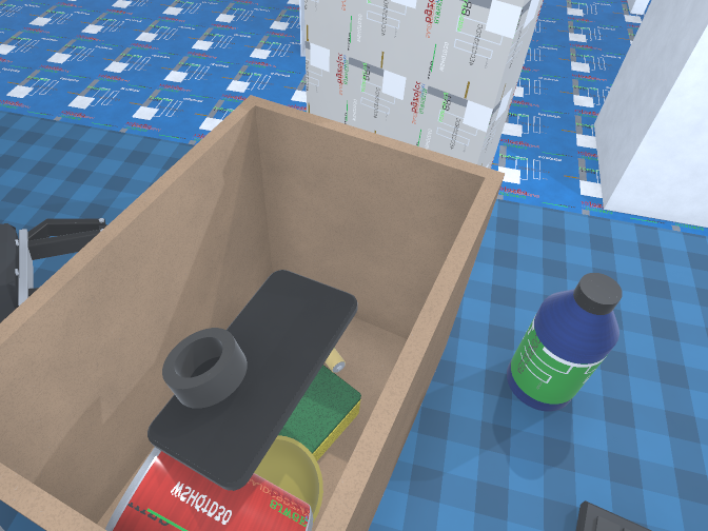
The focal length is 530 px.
Q: Measure the bottle @ (566, 343) to pixel (443, 488), straight line. (Unit: centimetres) Leave out the unit.
A: 15.4
Q: Of the two, the phone @ (270, 385) and the bottle @ (566, 343), which one is farther back?
A: bottle
Q: Please report the distance between the lens and pixel (535, 370). (Unit: centimetres) Leave out the unit.
A: 45.5
Q: How much farther from the viewer is pixel (118, 104) than pixel (273, 480) (centimetres)? Leave out the unit.
A: 146.9
Q: the camera and pixel (443, 488) more than 20 centimeters apart?
A: Yep.
Q: From the camera, how far is pixel (286, 371) (centimetres)? Leave out the unit.
A: 33.6
Q: Identify the one closer to the camera: pixel (341, 99) or pixel (175, 76).
A: pixel (341, 99)
Q: what's the real distance the phone @ (270, 385) to pixel (341, 99)
(Unit: centimetres) Leave out the unit.
A: 30.5
